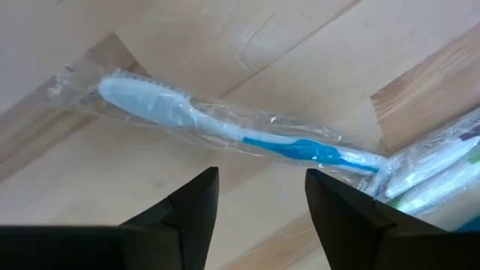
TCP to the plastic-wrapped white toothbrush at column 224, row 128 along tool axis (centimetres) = 0.9
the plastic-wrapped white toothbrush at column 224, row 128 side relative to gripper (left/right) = left
